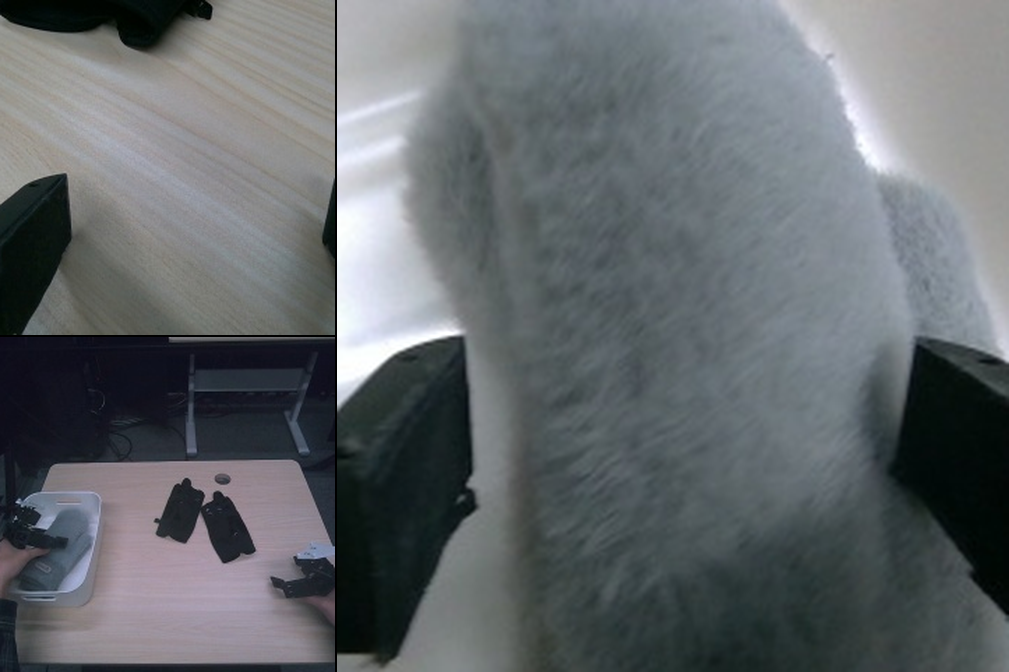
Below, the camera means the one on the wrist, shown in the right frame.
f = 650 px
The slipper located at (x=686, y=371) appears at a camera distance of 9.1cm.
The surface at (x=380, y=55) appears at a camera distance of 16.3cm.
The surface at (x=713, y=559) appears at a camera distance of 8.7cm.
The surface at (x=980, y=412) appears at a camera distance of 8.6cm.
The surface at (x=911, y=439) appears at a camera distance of 9.9cm.
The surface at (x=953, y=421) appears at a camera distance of 9.1cm.
